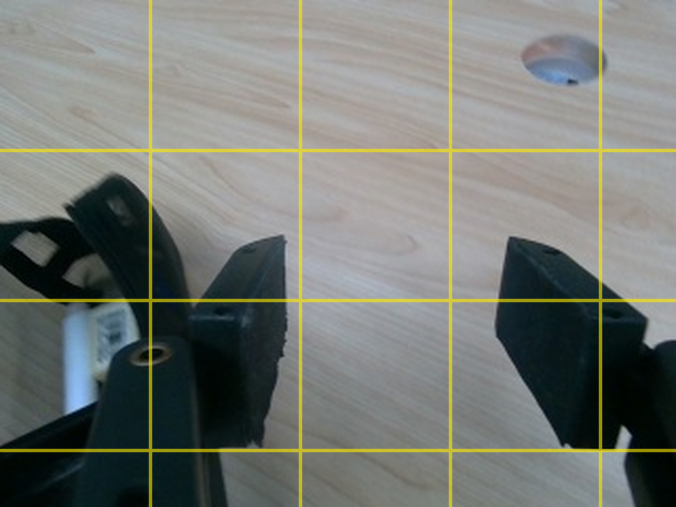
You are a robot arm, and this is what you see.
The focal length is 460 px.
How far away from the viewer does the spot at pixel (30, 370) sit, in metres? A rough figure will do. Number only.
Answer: 0.21
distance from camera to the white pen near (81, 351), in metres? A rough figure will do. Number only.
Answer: 0.20
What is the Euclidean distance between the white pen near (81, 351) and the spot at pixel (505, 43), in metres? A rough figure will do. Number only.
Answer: 0.30
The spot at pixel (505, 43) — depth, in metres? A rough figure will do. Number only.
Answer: 0.30
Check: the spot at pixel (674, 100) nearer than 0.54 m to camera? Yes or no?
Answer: Yes.
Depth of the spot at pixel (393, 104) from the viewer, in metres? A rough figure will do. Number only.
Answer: 0.28
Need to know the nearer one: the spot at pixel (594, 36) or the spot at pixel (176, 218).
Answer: spot at pixel (176, 218)
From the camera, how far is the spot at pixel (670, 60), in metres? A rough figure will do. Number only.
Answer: 0.27
